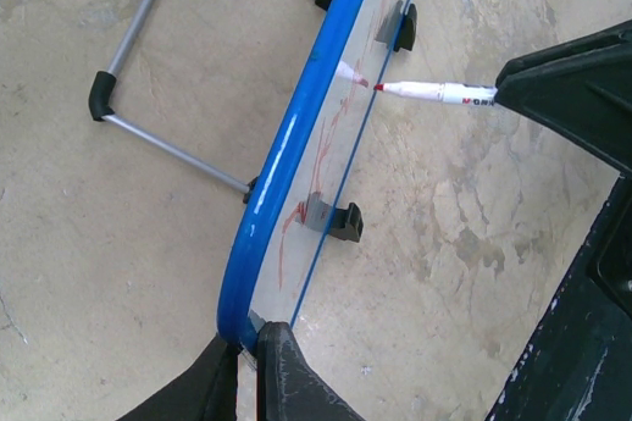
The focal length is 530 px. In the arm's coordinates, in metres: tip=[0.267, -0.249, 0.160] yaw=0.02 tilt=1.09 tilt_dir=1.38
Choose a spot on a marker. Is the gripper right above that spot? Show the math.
Marker: at (450, 93)
Where the gripper would land: (167, 342)
Offset right in the image ≈ 0.109 m
Offset up in the image ≈ 0.115 m
Image right, in the arm's axes = (cos(yaw), sin(yaw)) = (cos(0.02), sin(0.02)) = (1.000, 0.020)
Image up, in the arm's axes = (-sin(yaw), cos(yaw)) = (-0.020, 1.000)
Move = offset right · image right + offset up · image up = 0.109 · (1.000, 0.020) + 0.115 · (-0.020, 1.000) = (0.107, 0.117) m
New position = tip + move = (0.267, -0.249) + (0.107, 0.117) = (0.374, -0.132) m
Length of the move = √(0.107² + 0.117²) = 0.159 m
Lined up (within 0.02 m)? 0.159 ≥ 0.02, so no
